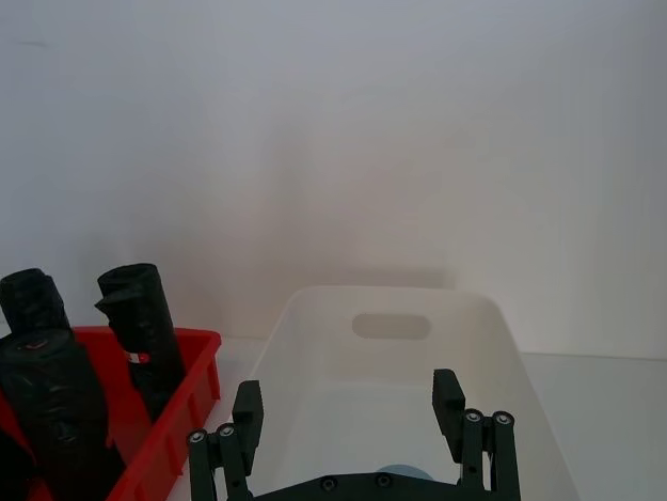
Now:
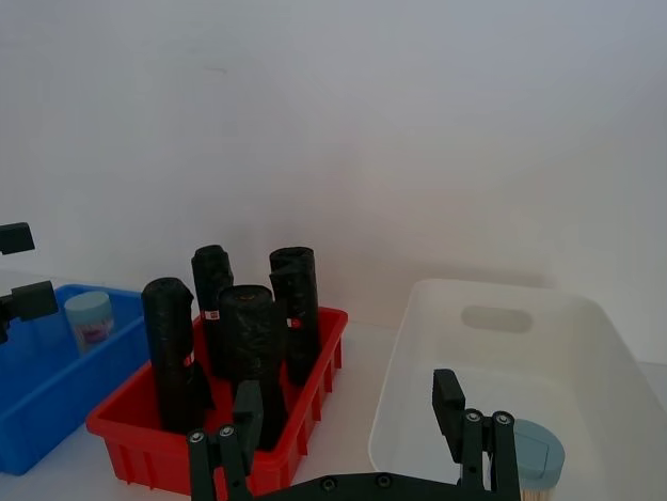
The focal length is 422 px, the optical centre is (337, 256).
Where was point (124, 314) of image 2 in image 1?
out of view
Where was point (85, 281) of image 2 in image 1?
out of view
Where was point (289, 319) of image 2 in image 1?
[135, 355]
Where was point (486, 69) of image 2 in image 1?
[355, 36]
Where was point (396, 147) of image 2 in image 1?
[264, 134]
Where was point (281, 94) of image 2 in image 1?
[120, 74]
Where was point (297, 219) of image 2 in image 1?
[162, 224]
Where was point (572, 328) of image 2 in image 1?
[471, 331]
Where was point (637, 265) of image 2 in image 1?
[538, 252]
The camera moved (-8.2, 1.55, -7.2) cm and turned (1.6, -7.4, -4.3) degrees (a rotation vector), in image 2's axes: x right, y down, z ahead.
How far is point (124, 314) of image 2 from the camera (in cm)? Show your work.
In image 1: out of view, so can't triangulate
Depth ≈ 56.2 cm
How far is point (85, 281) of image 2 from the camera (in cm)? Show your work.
In image 1: out of view, so can't triangulate
Depth ≈ 75.7 cm
